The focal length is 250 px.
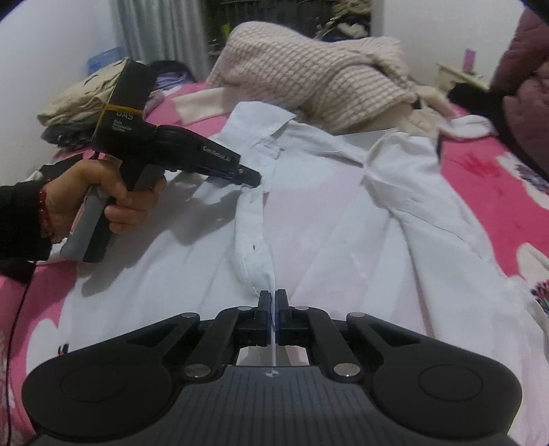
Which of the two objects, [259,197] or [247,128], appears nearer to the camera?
[259,197]

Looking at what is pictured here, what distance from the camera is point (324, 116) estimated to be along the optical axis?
37.5 cm

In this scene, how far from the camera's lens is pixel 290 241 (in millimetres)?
229

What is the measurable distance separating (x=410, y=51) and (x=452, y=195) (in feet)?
5.241

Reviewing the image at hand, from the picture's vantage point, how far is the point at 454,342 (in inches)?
5.53

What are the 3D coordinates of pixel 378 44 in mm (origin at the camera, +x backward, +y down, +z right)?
(-386, -391, 215)

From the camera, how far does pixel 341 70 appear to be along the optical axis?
31.4cm

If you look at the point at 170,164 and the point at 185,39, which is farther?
the point at 185,39

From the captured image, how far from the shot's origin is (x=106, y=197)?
185mm

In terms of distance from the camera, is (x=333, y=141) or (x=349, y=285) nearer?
(x=349, y=285)

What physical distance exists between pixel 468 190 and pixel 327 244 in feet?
0.869

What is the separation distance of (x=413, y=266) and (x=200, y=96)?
510 mm

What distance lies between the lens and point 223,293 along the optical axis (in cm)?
19.2

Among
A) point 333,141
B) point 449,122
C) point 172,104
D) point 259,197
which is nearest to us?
point 259,197

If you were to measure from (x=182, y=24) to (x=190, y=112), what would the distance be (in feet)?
4.095

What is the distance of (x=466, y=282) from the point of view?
166mm

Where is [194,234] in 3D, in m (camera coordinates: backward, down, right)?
(-0.241, 0.000, -0.076)

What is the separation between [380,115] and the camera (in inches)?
13.02

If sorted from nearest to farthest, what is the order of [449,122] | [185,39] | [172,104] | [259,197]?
[259,197] < [449,122] < [172,104] < [185,39]

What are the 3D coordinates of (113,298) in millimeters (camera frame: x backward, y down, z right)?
(-194, 58, -145)

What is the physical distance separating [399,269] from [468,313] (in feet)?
0.241

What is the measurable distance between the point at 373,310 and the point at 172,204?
228 millimetres

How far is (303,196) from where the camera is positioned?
0.275 m
